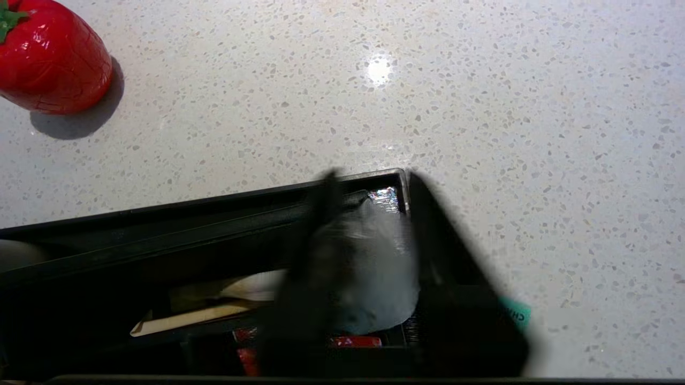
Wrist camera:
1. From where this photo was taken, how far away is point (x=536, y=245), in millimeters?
212 mm.
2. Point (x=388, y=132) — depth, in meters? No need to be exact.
0.24 m.
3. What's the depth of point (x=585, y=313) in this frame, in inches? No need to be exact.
8 in.
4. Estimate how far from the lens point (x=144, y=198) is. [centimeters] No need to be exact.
25 cm.
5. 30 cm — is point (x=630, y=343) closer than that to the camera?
Yes.
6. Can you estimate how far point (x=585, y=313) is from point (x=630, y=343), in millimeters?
26 mm.
